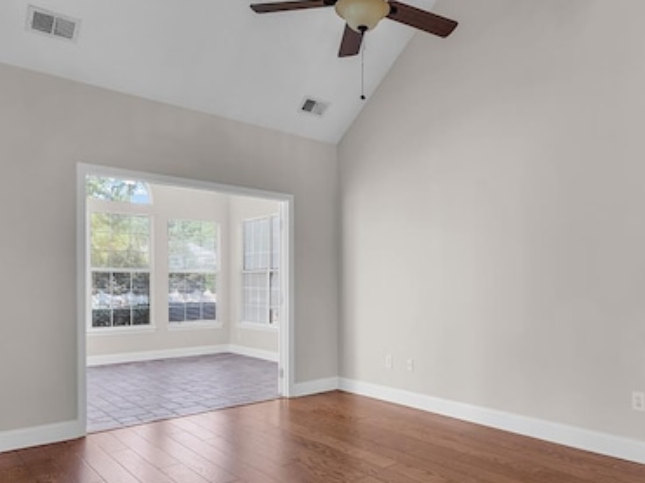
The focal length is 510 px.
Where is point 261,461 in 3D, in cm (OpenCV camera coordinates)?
(-40, 150, 343)

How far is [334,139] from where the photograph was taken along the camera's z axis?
5799 mm

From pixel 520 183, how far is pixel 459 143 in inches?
29.5

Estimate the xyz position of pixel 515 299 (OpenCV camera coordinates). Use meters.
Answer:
(1.56, 0.47, 3.88)

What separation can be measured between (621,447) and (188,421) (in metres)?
3.53

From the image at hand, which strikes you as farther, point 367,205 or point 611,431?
point 367,205

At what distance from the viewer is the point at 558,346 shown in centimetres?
355

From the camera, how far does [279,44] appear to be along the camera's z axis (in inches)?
184

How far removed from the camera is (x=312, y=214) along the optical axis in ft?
18.5

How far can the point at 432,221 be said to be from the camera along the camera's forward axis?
183 inches

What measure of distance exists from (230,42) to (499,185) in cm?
252

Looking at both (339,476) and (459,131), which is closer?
(339,476)

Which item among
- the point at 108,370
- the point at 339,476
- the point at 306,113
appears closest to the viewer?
the point at 339,476

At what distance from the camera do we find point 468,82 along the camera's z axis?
14.5ft

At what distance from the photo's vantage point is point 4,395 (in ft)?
12.9

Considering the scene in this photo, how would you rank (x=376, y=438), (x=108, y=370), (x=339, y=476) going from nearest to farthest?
(x=339, y=476) → (x=376, y=438) → (x=108, y=370)

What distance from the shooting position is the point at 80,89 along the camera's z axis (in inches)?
172

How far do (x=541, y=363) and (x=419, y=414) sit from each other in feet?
4.26

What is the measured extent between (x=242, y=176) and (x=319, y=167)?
3.10ft

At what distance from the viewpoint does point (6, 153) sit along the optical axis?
160 inches

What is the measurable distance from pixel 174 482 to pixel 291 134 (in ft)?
11.7

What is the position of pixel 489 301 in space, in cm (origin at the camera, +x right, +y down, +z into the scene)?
(141, 50, 408)
